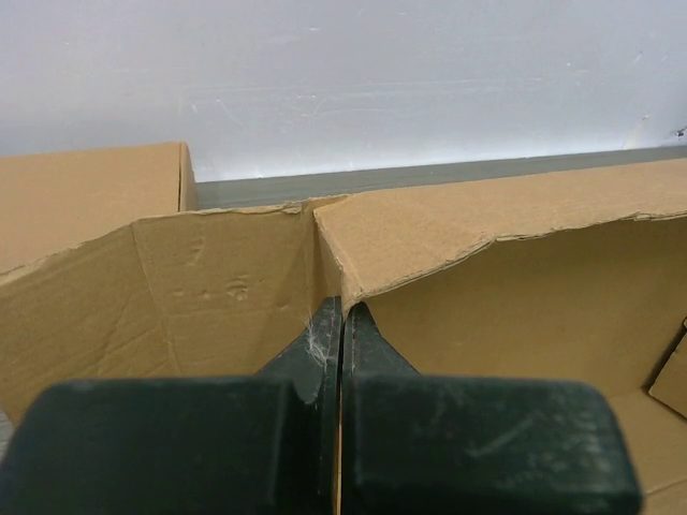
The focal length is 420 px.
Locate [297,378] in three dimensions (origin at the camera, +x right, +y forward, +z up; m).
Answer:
(-0.009, 0.081, -0.023)

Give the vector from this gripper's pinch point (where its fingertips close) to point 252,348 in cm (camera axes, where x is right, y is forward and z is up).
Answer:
(-4.4, 6.5, -2.8)

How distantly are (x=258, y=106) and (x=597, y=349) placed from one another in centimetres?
40.5

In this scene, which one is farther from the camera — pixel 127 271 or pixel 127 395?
pixel 127 271

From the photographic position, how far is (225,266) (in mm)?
188

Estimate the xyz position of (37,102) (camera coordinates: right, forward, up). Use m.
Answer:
(-0.313, 0.423, 0.160)

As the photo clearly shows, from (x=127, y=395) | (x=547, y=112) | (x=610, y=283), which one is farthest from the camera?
(x=547, y=112)

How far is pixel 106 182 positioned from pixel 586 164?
0.574 m

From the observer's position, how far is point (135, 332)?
19.3 centimetres

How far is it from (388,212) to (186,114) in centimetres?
38.5

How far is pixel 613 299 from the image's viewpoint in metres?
0.233

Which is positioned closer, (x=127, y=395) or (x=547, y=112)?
(x=127, y=395)

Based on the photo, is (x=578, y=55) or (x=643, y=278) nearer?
(x=643, y=278)

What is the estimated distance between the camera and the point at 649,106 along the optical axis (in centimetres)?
59.7

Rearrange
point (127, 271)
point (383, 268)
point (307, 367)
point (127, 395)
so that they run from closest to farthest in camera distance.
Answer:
point (127, 395) → point (307, 367) → point (383, 268) → point (127, 271)

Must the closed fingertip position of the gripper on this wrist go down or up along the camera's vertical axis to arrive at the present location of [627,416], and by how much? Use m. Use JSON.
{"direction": "down", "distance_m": 0.090}

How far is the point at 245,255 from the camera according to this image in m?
0.186

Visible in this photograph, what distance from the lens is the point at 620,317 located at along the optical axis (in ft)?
0.798

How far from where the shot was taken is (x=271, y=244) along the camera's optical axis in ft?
0.604

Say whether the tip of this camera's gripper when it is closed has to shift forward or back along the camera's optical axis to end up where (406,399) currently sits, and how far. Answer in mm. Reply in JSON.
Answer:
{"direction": "back", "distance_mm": 116}

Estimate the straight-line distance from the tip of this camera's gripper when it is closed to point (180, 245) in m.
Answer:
0.078

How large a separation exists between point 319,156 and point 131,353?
38.1 cm

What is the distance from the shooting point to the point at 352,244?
14.7cm

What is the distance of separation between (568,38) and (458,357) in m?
0.476

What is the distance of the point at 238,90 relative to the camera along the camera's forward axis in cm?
46.0

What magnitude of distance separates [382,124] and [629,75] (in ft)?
1.138

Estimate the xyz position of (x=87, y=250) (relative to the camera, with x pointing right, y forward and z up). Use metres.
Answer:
(-0.102, 0.166, 0.004)
